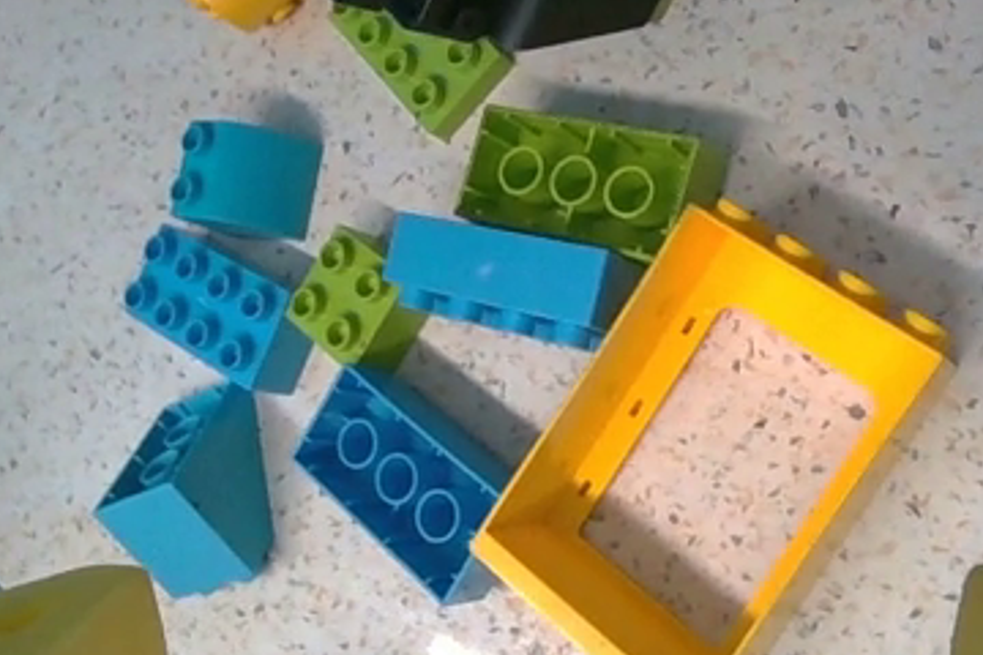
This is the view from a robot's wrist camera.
From the camera's view, which side of the blue brick at column 386, row 454, left or right, is farther from the gripper?
A. left B. right
-> A.
Which way does the yellow lego at column 719, row 263 slide in the picture if it's pulled toward the blue brick at column 386, row 454, left or right?
A. left B. right
-> A.
